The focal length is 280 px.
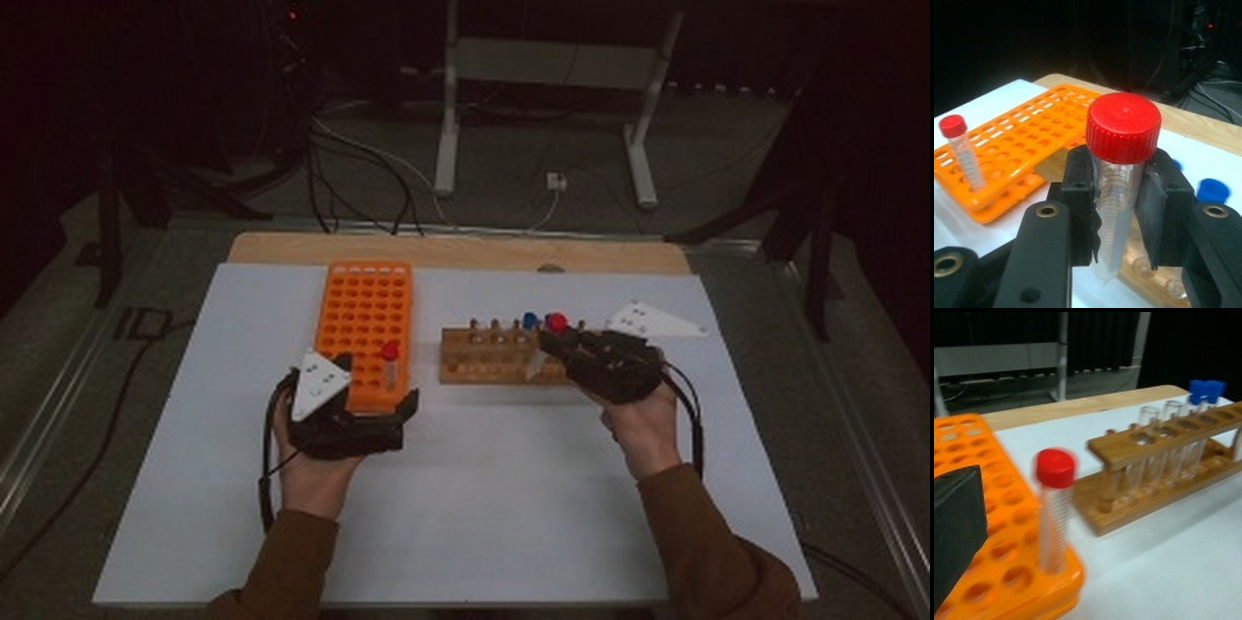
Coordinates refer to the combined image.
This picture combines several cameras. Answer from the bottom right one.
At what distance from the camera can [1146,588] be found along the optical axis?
0.219 m

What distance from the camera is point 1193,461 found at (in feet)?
1.003

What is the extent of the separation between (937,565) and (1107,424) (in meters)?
0.388

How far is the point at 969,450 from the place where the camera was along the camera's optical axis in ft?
0.877

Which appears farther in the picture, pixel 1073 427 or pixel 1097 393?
pixel 1097 393

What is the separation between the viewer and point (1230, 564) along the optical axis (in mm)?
244

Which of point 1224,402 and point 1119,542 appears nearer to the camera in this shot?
point 1119,542

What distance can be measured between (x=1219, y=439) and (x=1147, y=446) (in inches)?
9.95

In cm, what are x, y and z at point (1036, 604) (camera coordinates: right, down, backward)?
(-2.9, 7.7, -15.6)

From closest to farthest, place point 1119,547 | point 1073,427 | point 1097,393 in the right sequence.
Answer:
1. point 1119,547
2. point 1073,427
3. point 1097,393

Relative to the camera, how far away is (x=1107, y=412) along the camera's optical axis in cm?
47.2

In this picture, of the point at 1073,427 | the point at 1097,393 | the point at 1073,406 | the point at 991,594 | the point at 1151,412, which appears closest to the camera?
the point at 991,594

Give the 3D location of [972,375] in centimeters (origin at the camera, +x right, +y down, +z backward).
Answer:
(-82.3, -65.0, -201.4)

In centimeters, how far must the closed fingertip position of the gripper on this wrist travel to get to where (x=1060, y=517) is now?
4.7

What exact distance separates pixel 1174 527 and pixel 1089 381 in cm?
216.8

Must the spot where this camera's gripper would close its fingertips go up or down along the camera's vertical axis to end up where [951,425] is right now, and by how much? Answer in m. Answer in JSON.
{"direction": "up", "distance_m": 0.052}

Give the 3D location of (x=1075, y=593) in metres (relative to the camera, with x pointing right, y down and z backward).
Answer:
(-0.007, 0.078, -0.171)

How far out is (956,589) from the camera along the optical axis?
15.8cm

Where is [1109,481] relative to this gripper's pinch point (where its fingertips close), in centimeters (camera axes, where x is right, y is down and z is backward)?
(0.6, 0.6, -12.7)

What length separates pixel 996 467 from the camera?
0.251 m

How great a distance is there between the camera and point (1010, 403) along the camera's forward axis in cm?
185.6

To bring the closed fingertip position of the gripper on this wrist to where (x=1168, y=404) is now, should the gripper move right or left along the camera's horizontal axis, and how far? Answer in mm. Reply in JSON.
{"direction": "right", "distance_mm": 58}

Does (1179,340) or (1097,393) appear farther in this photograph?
(1097,393)

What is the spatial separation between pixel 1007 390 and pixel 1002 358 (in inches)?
16.56

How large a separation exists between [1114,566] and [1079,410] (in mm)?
338

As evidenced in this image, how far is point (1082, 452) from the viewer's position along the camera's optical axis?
0.367 m

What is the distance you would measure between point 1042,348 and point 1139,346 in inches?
51.01
